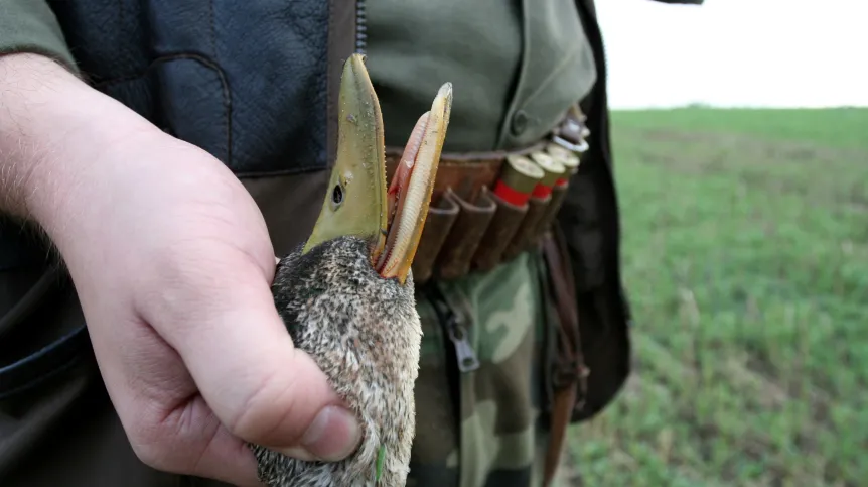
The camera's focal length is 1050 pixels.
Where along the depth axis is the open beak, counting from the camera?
29.5cm

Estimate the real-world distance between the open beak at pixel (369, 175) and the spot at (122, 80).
12.1cm

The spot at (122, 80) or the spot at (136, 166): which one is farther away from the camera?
The spot at (122, 80)

